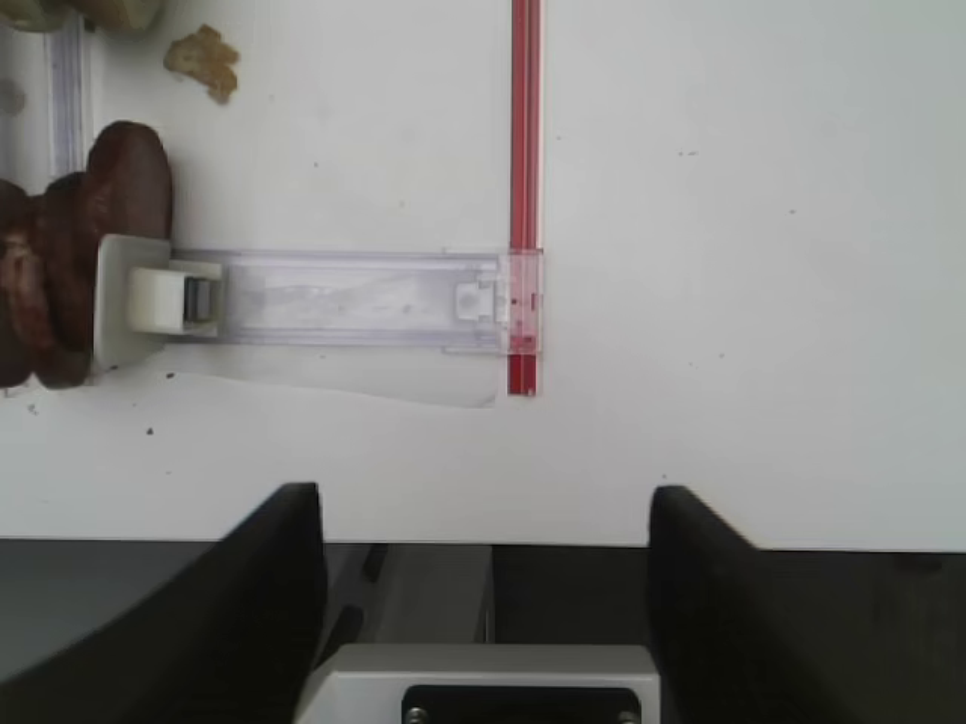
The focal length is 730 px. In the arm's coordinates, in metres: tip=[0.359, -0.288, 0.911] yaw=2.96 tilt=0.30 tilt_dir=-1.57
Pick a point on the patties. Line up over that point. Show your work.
Patties: pixel (62, 257)
Going straight down, the gripper lands at: (506, 393)
Offset right in the image ≈ -0.129 m
Offset up in the image ≈ 0.048 m
Image right, in the arm's axes = (cos(yaw), sin(yaw)) = (cos(2.96), sin(2.96)) = (-0.984, 0.181)
Image up, in the arm's axes = (-sin(yaw), cos(yaw)) = (-0.181, -0.984)
Move = offset right * image right + offset up * image up = -0.129 * (-0.984, 0.181) + 0.048 * (-0.181, -0.984) = (0.118, -0.071) m
New position = tip + move = (0.359, -0.288) + (0.118, -0.071) = (0.477, -0.359) m
Distance to move = sqrt(0.118^2 + (-0.071)^2) = 0.138 m
Lined up before moving (within 0.02 m)? 0.138 >= 0.02, so no
